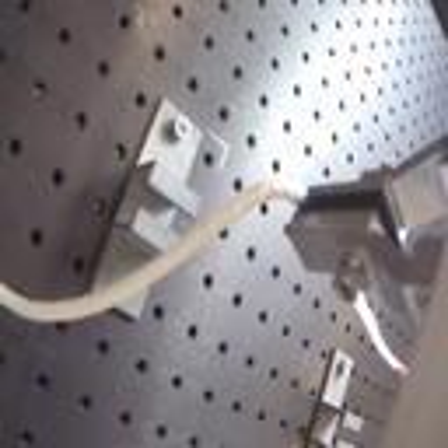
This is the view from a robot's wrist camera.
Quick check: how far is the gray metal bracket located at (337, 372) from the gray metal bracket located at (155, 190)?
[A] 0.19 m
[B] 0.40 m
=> [A] 0.19 m
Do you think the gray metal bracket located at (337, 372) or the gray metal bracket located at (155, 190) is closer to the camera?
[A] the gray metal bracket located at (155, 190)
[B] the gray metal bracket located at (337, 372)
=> [A] the gray metal bracket located at (155, 190)
